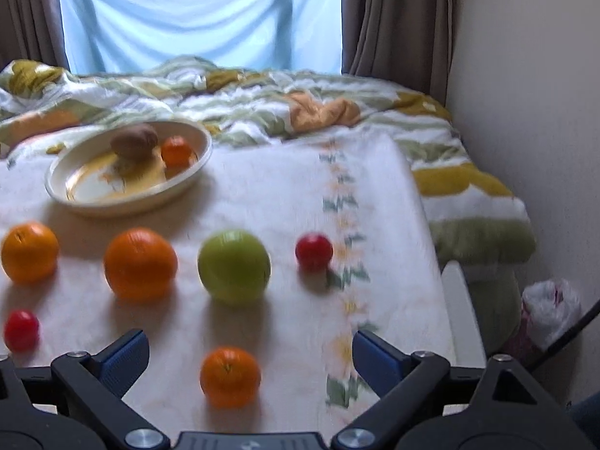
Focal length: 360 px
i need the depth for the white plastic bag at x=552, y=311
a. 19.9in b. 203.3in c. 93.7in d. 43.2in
a
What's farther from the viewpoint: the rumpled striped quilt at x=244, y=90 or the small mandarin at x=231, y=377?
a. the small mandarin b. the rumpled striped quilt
b
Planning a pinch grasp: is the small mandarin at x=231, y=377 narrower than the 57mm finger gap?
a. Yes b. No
a
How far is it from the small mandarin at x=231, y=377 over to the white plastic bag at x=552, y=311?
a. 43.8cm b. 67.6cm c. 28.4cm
b
